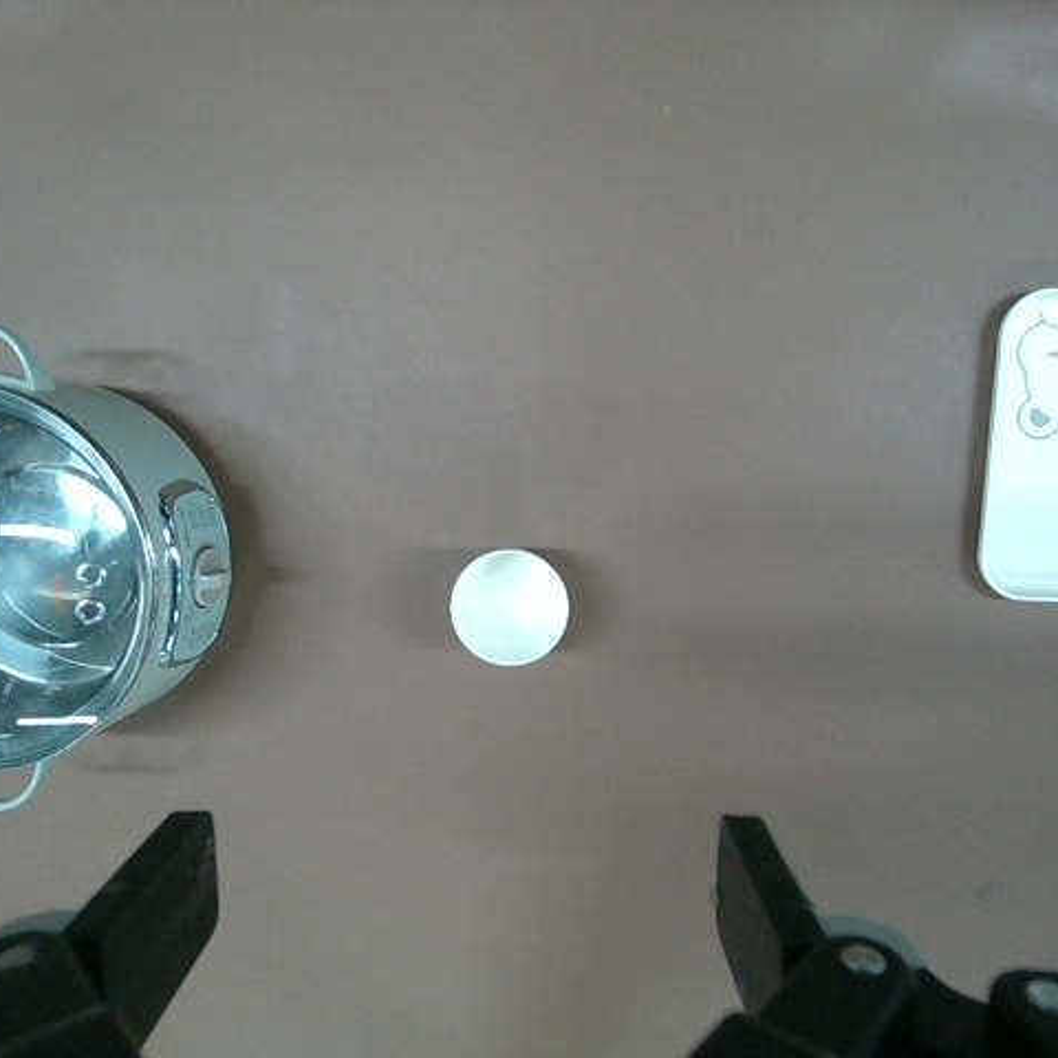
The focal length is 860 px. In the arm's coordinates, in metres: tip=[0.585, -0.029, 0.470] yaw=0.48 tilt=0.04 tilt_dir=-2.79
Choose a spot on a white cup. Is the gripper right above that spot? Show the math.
White cup: pixel (510, 596)
Where the gripper would land: (530, 583)
Error right in the picture ≈ -0.014 m
Error up in the picture ≈ -0.009 m
Picture right, in the arm's axes = (cos(yaw), sin(yaw)) = (cos(0.48), sin(0.48)) = (0.887, 0.462)
Picture up, in the arm's axes = (-sin(yaw), cos(yaw)) = (-0.462, 0.887)
Move = error right × picture right + error up × picture up = -0.014 × (0.887, 0.462) + (-0.009) × (-0.462, 0.887) = (-0.008, -0.014) m
Goal = tip + move = (0.585, -0.029) + (-0.008, -0.014) = (0.577, -0.043) m
Distance to move = √((-0.008)² + (-0.014)²) = 0.016 m
Lined up (within 0.02 m)? 0.016 < 0.02, so yes
